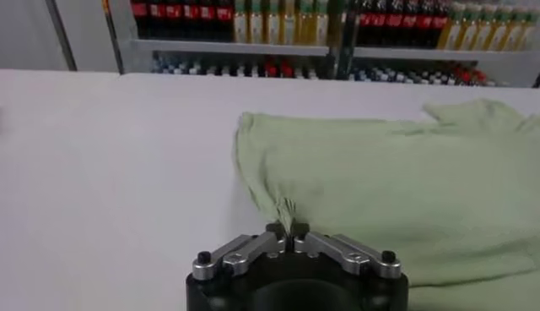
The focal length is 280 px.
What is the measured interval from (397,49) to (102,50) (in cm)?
177.9

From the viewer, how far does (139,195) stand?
0.995 feet

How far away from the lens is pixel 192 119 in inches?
17.93

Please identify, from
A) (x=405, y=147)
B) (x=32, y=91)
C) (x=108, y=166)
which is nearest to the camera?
(x=108, y=166)

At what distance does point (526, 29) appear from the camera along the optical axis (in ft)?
4.152

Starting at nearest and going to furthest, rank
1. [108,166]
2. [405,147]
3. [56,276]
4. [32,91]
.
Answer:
[56,276] → [108,166] → [405,147] → [32,91]

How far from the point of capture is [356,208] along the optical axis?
0.286 metres

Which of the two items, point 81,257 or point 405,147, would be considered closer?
point 81,257

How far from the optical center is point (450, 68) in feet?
4.872

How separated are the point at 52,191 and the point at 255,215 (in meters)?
0.223

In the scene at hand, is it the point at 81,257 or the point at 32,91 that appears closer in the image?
the point at 81,257

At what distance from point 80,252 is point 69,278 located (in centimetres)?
2.5

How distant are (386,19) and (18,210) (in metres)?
1.399

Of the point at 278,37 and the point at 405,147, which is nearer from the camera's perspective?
the point at 405,147

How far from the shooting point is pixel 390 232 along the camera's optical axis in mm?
265

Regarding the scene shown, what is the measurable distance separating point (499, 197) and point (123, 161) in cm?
45.7

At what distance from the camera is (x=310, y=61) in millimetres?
1498

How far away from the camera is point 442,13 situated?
1.231m

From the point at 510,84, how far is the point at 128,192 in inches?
71.10

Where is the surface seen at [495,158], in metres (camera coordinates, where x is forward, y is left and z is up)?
(0.391, -0.320, 0.002)

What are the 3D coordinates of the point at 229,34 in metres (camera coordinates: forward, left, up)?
(1.240, 0.180, 0.561)

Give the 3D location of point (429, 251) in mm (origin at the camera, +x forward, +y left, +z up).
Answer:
(253, -146, -83)

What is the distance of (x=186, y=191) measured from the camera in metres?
0.313
